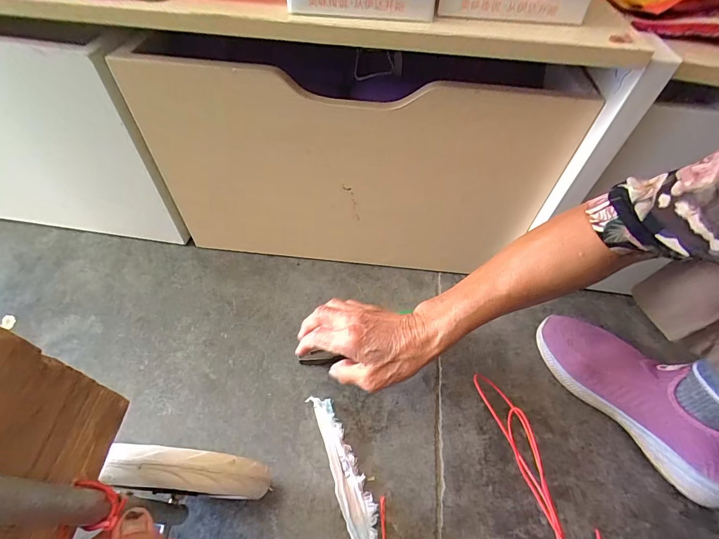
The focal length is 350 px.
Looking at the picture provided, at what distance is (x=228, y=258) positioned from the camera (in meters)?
0.541

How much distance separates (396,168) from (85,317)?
0.460 metres

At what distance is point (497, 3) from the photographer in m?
0.284

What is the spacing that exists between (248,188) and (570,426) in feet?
1.609

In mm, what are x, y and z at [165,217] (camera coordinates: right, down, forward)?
(-292, -79, 524)

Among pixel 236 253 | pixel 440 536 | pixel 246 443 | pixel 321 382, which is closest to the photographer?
pixel 440 536

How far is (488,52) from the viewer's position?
0.280 meters

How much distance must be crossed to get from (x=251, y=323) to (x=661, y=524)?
1.682 ft

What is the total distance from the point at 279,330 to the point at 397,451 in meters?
0.211

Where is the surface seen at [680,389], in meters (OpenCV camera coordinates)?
(0.325, 0.121, 0.352)

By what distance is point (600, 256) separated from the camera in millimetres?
291

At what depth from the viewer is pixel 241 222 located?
1.612ft

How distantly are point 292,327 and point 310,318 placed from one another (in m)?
0.121

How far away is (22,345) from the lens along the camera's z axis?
0.149 meters

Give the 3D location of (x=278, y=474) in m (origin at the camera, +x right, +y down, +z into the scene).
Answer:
(-0.087, 0.219, 0.371)

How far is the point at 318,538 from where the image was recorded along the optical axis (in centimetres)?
34.0

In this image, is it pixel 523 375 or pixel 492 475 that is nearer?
pixel 492 475

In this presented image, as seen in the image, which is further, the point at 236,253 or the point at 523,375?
the point at 236,253

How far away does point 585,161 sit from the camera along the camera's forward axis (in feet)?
1.153

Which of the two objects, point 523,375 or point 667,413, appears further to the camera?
point 523,375

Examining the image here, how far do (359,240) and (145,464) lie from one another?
35.0 centimetres

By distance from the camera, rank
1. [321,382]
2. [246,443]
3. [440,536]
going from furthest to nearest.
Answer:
[321,382], [246,443], [440,536]

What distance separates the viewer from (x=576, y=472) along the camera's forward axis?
1.270ft
